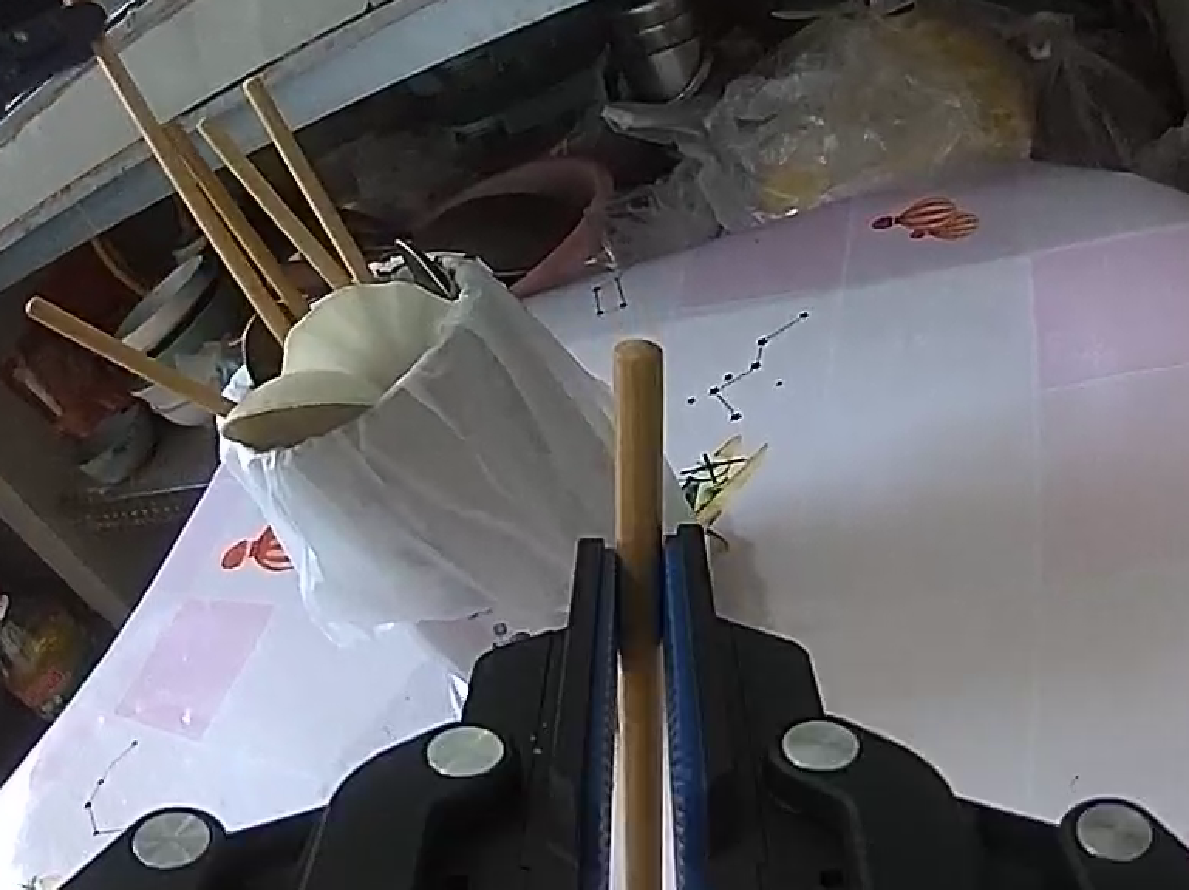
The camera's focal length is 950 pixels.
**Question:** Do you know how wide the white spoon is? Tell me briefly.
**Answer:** That'd be about 4.1 cm.

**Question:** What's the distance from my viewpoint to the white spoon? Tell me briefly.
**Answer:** It's about 27.4 cm away.

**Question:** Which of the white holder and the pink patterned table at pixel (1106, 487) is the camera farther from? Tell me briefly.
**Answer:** The pink patterned table is the more distant one.

